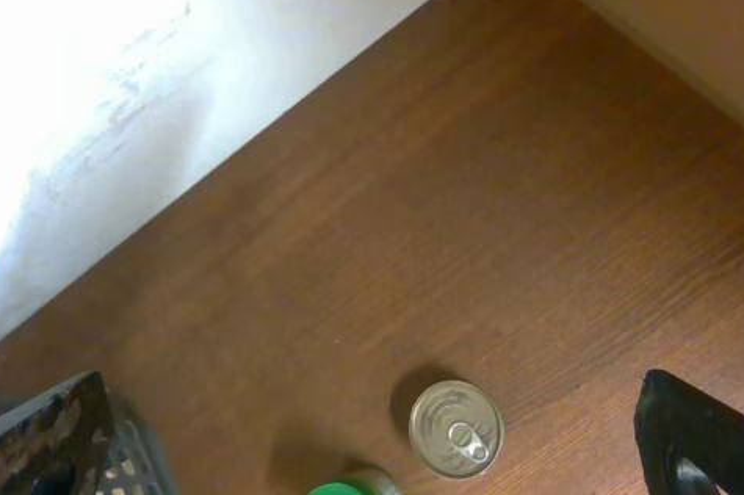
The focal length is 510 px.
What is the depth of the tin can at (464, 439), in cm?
39.0
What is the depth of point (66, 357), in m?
0.583
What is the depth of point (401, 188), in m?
0.529
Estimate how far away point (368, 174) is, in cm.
54.5
